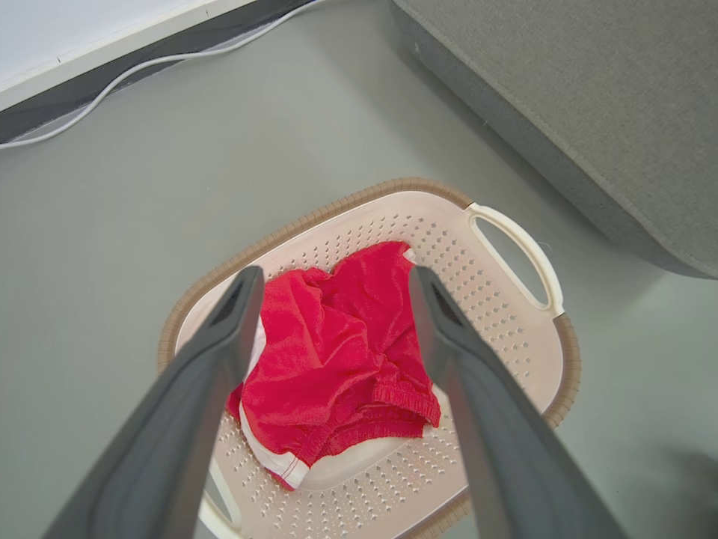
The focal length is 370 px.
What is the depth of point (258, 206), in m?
0.403
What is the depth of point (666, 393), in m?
0.368
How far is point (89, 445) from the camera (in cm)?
30.6
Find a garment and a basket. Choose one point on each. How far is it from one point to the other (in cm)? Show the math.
Garment: at (333, 391), depth ≈ 28.8 cm
Basket: at (380, 491), depth ≈ 26.9 cm
Difference in the image plane ≈ 7.7 cm
Depth difference = 28.8 − 26.9 = 1.9 cm
Straight-line distance = √(difference in the image plane² + depth difference²) = √(7.7² + 1.9²) = 7.9 cm
